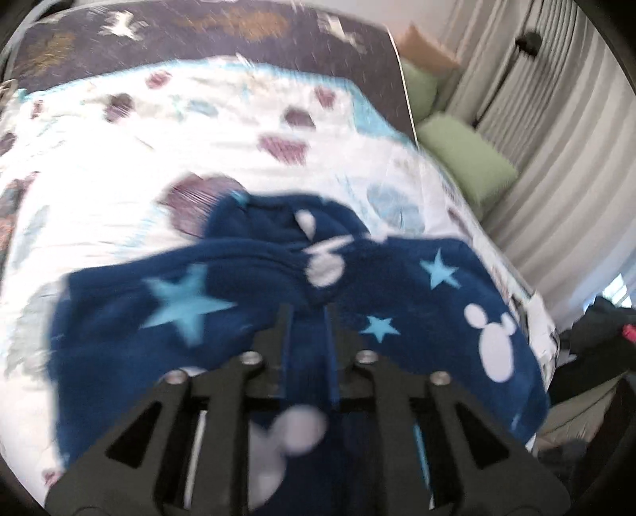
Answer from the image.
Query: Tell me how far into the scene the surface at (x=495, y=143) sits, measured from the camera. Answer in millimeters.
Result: about 876 mm
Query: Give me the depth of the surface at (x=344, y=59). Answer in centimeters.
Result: about 83 cm
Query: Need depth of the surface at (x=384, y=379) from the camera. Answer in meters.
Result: about 0.06 m
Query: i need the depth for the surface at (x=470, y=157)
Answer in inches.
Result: about 35 in
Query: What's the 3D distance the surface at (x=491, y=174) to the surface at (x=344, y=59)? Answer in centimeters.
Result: about 82 cm
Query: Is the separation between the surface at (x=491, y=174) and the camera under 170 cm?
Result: yes
